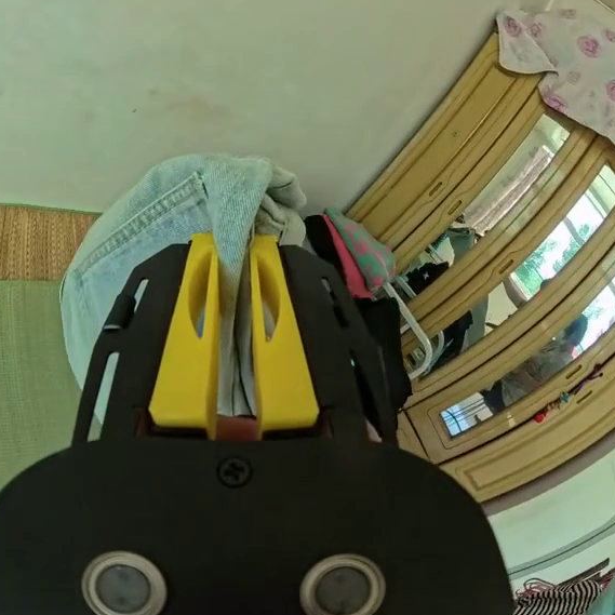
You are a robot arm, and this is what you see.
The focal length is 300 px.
How far into the scene is pixel (16, 52), counting from the camera? A rough figure will do. Reply in plain English.
Approximately 0.30 m.

Could you estimate how far pixel (118, 164) is from the camera? A rough figure will do. Reply in plain English.
It's 0.75 m away.

camera to pixel (67, 414) distance pls
A rough figure will do. Reply in plain English.
It's roughly 0.55 m from the lens.

